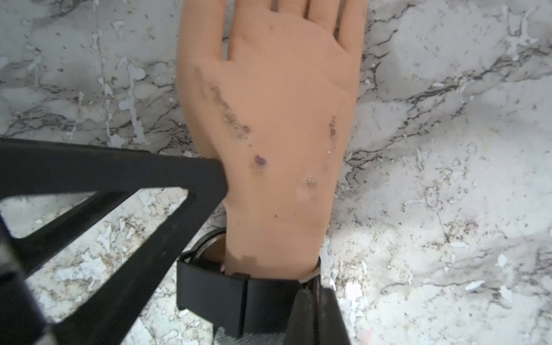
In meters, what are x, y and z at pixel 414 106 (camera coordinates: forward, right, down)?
(0.138, 0.082, -0.037)

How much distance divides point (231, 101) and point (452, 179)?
5.18 inches

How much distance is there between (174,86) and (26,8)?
0.307 ft

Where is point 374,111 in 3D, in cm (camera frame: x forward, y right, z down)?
(14.2, 5.8, -3.4)

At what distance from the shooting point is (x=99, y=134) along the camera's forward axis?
0.163 metres

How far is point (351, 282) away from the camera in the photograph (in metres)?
0.152

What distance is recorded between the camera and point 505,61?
0.426 ft

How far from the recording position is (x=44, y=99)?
0.165 metres

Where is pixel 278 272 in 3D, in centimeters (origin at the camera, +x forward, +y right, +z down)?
(11.4, 0.2, 4.1)

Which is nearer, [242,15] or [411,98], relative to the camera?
[242,15]

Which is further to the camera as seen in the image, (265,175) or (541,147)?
(541,147)

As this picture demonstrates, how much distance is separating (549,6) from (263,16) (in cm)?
16.7

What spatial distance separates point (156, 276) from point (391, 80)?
0.467ft

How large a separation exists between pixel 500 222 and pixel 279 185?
139 millimetres

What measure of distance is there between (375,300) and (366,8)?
0.516ft

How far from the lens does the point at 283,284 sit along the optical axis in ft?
0.353

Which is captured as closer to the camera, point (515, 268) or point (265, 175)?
point (265, 175)

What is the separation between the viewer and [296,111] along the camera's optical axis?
112 mm

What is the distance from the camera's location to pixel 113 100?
6.31 inches

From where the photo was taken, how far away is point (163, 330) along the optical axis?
6.62 inches

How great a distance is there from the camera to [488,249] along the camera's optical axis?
0.457ft
